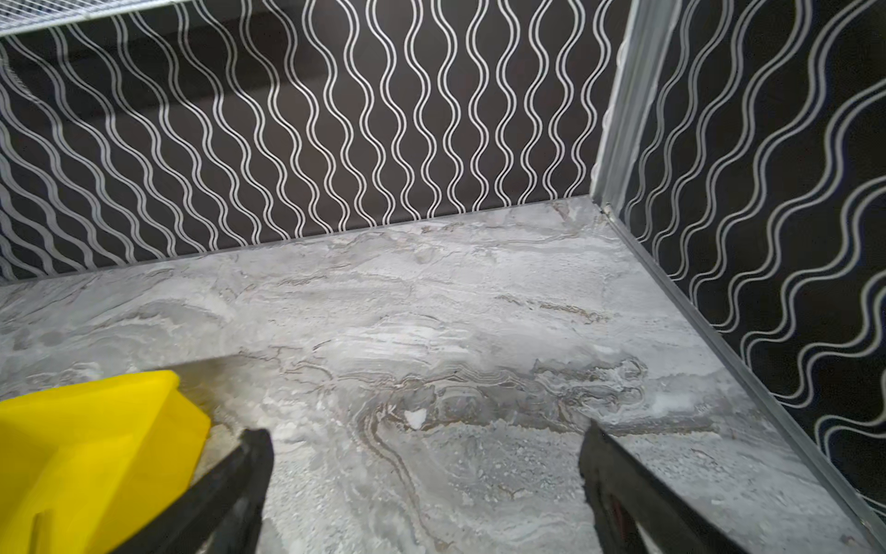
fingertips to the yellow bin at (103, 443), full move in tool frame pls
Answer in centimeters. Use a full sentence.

The TCP reaches the yellow bin at (103, 443) after a tool-frame translation of 34.2 centimetres to the left, 19.9 centimetres down and 14.7 centimetres forward.

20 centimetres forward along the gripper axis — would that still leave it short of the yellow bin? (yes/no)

No

